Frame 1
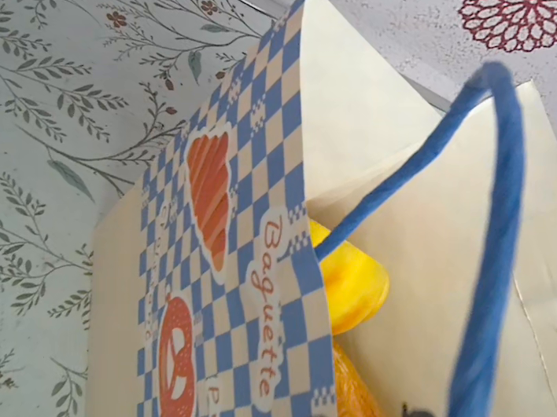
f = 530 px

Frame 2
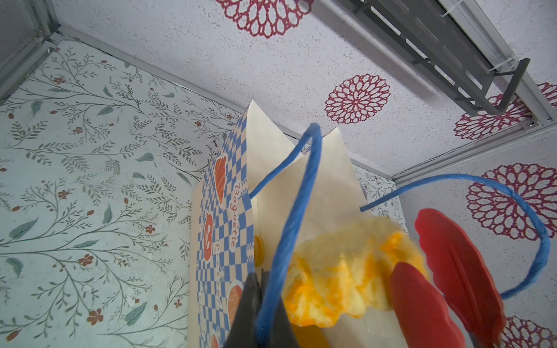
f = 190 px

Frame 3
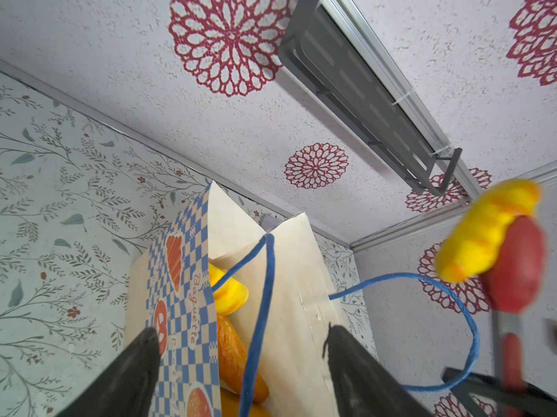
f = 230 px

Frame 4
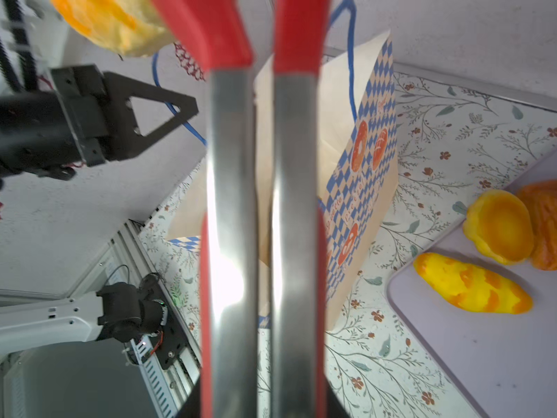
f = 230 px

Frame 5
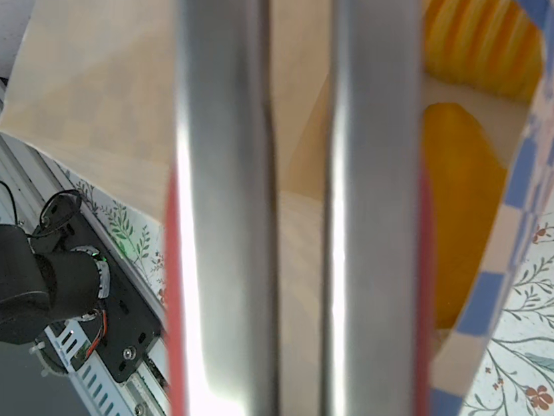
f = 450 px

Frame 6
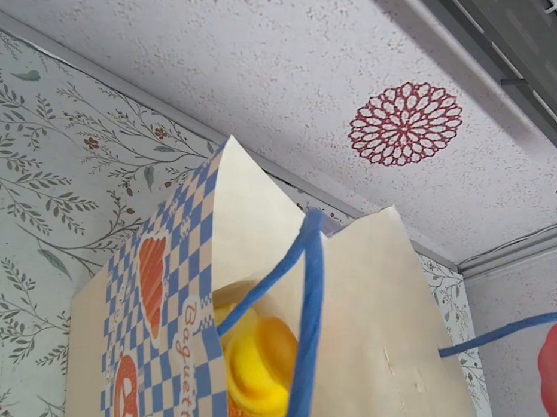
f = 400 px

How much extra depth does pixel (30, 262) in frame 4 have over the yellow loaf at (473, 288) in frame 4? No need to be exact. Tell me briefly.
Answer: Estimated 225 millimetres.
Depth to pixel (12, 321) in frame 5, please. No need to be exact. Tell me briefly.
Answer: Somewhere near 372 millimetres.
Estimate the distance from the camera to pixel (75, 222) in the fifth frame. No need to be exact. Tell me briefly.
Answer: Roughly 504 millimetres.
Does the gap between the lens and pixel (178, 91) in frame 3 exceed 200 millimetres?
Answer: Yep.
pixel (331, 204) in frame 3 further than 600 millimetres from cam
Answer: Yep.
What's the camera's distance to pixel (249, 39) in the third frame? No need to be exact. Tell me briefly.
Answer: 393 millimetres or so.
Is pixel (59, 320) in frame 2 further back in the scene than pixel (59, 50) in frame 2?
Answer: Nope.
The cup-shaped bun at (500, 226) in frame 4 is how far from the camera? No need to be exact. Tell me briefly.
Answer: About 335 millimetres.
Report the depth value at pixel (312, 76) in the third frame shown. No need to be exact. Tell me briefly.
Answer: About 361 millimetres from the camera.
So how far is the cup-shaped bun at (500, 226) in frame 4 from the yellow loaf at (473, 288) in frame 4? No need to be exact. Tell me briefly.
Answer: approx 87 millimetres
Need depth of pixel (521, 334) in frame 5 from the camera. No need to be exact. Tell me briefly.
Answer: Maybe 318 millimetres.
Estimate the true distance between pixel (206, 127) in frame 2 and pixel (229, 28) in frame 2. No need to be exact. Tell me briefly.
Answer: 207 millimetres
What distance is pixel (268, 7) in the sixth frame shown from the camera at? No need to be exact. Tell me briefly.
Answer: Roughly 472 millimetres from the viewpoint.
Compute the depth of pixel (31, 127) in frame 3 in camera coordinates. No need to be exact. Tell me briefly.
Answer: 339 millimetres, roughly.
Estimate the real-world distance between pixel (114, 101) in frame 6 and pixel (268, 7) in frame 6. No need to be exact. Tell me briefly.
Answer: 216 millimetres or so.
